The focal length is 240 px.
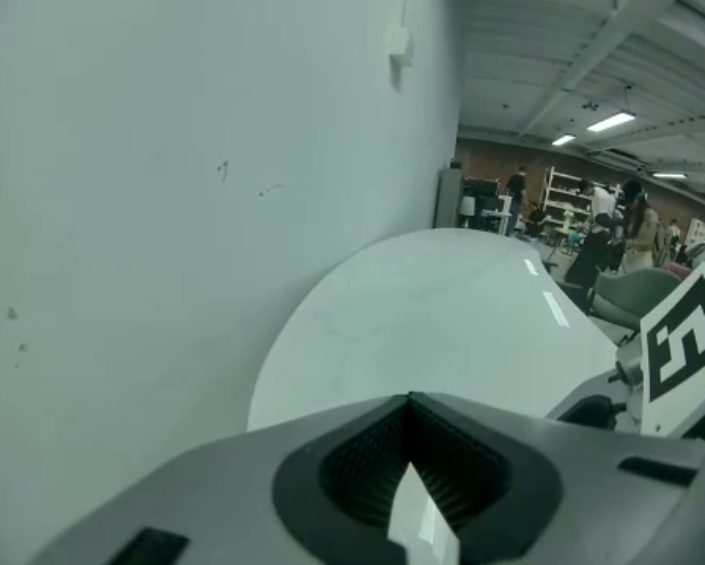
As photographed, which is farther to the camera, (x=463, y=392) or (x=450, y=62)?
(x=450, y=62)

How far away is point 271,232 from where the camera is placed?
13.61 inches

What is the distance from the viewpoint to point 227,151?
0.248m

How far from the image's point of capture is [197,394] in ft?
0.887

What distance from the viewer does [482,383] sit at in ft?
0.776

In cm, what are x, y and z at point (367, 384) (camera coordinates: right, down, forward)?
(1.3, 11.1, 24.9)

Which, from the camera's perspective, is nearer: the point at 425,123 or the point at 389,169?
the point at 389,169

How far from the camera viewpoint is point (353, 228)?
56.8 centimetres

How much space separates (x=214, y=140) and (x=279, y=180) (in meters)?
0.112

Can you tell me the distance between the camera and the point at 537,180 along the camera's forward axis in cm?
328.9

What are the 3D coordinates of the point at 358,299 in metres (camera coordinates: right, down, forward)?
(0.009, 0.030, 0.409)

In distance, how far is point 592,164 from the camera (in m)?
2.621

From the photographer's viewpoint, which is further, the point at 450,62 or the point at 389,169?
the point at 450,62

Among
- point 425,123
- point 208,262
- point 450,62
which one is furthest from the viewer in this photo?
point 450,62

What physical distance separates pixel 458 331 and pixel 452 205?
1.390 meters

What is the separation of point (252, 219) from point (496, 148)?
4817mm

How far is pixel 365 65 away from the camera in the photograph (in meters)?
0.412

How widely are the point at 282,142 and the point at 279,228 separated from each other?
0.413ft

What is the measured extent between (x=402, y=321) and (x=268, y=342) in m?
0.217

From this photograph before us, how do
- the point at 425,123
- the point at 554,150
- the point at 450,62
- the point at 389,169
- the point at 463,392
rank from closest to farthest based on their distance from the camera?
1. the point at 463,392
2. the point at 389,169
3. the point at 425,123
4. the point at 450,62
5. the point at 554,150

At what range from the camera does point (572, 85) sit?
144.9cm

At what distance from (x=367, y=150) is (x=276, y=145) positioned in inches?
11.54

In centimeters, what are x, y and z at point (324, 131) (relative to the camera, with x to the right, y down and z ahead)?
(-5.8, -26.5, 38.4)
